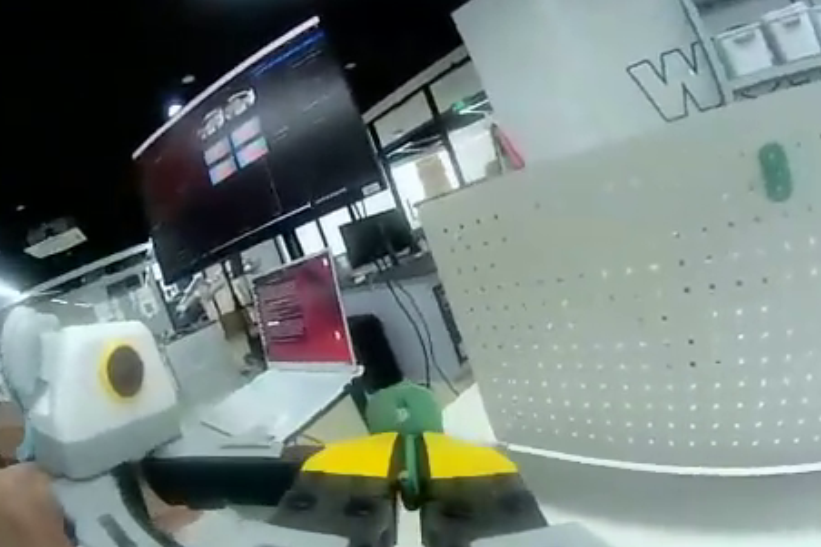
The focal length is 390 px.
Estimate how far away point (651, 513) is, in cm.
27.1
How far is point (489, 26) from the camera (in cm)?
255.1
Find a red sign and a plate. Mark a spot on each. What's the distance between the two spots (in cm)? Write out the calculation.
Red sign: pixel (304, 317), depth ≈ 80.3 cm
Plate: pixel (707, 317), depth ≈ 25.6 cm
Gap in the image plane ≈ 48.6 cm
Depth gap = 80.3 − 25.6 = 54.7 cm
Straight-line distance = √(gap in the image plane² + depth gap²) = √(48.6² + 54.7²) = 73.2 cm
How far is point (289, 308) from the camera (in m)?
0.835
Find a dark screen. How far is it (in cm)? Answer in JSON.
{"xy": [235, 162], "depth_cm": 68.7}
